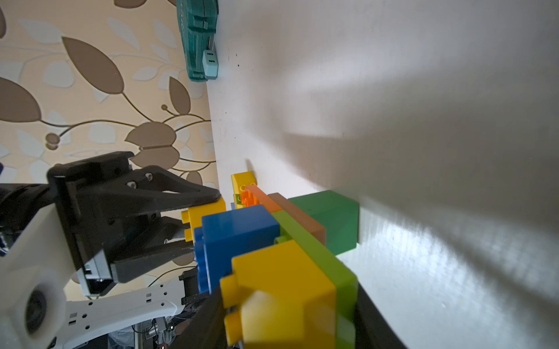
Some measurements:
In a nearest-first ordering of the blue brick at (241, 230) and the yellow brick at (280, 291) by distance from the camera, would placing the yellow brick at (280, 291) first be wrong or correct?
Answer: correct
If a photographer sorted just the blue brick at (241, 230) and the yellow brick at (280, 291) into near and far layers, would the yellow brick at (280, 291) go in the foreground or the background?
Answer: the foreground
